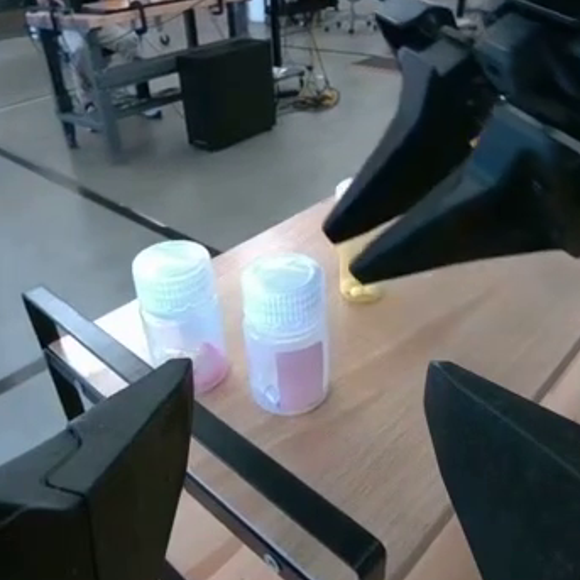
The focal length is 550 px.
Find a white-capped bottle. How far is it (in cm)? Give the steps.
Location: (171, 264)
Edge pixels: (142, 325), (219, 310)
Apparent size = √((219 - 142)² + (325 - 310)²) = 78 px
True size ≈ 3.2 cm
Distance = focal length × true size / apparent size = 550 × 3.2 / 78 = 22.6 cm
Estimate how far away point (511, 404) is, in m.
0.085
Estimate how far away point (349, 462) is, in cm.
20.6
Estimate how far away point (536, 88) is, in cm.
19.0
